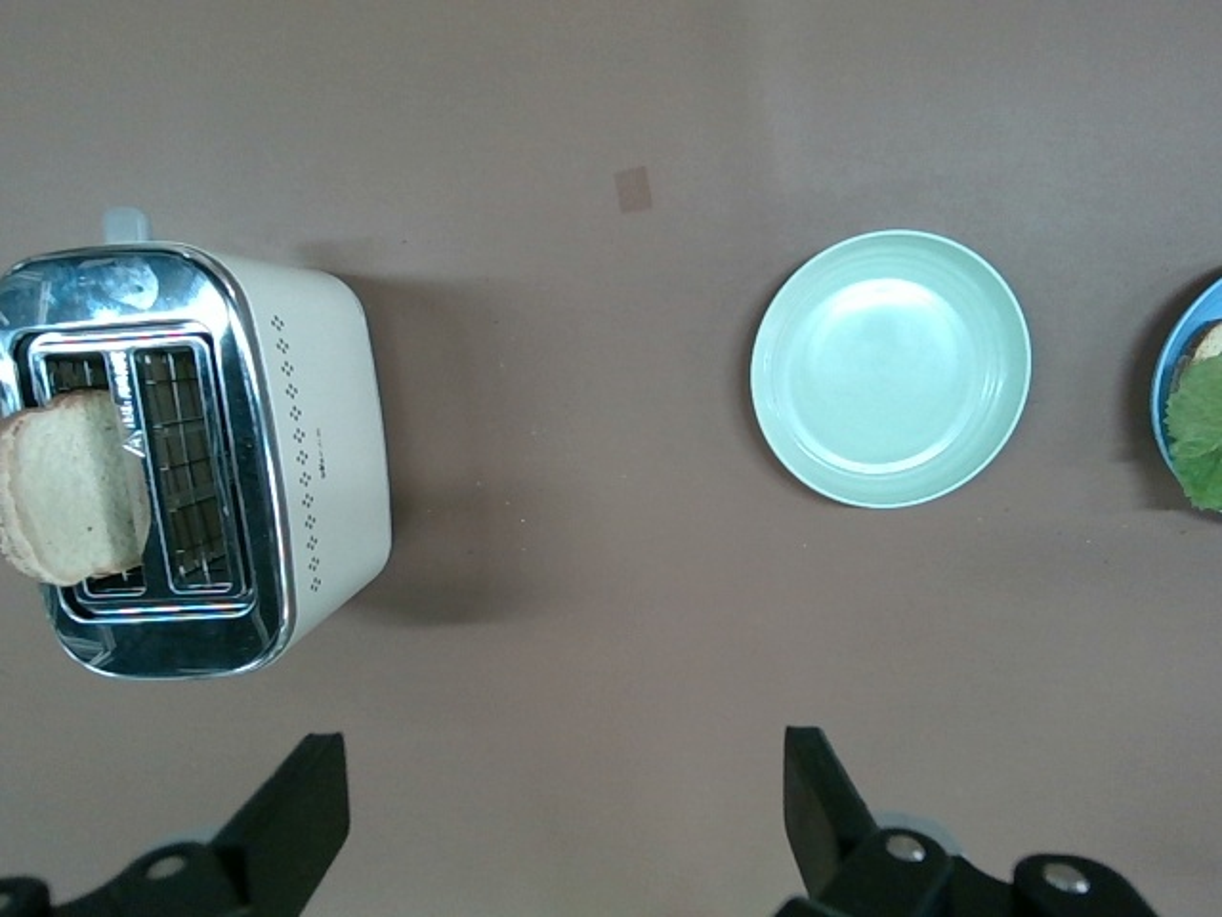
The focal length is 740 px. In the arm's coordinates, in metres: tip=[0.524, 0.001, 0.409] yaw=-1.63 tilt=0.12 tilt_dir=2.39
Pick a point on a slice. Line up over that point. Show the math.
Slice: at (73, 491)
Going straight down, the gripper lands at: (645, 450)
Gap right in the picture: about -0.301 m
Gap up in the picture: about 0.011 m (measured in the arm's xy plane; from this camera angle, the point appears below the landing spot)
Picture right, in the arm's axes = (cos(yaw), sin(yaw)) = (cos(-1.63), sin(-1.63)) = (-0.059, -0.998)
Picture up, in the arm's axes = (-sin(yaw), cos(yaw)) = (0.998, -0.059)
Move = gap right * picture right + gap up * picture up = -0.301 * (-0.059, -0.998) + 0.011 * (0.998, -0.059) = (0.029, 0.300) m
Target = tip + move = (0.524, 0.001) + (0.029, 0.300) = (0.553, 0.301) m
Distance to move = sqrt(0.029^2 + 0.300^2) = 0.301 m
Lined up to begin with (within 0.02 m)? 0.301 >= 0.02, so no
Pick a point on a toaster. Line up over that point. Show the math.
Toaster: at (231, 362)
Going straight down, the gripper lands at: (645, 450)
Gap right in the picture: about -0.214 m
Gap up in the picture: about 0.078 m
Picture right, in the arm's axes = (cos(yaw), sin(yaw)) = (cos(-1.63), sin(-1.63)) = (-0.059, -0.998)
Picture up, in the arm's axes = (-sin(yaw), cos(yaw)) = (0.998, -0.059)
Move = gap right * picture right + gap up * picture up = -0.214 * (-0.059, -0.998) + 0.078 * (0.998, -0.059) = (0.090, 0.209) m
Target = tip + move = (0.524, 0.001) + (0.090, 0.209) = (0.614, 0.210) m
Distance to move = sqrt(0.090^2 + 0.209^2) = 0.228 m
Lined up to begin with (within 0.02 m)? 0.228 >= 0.02, so no
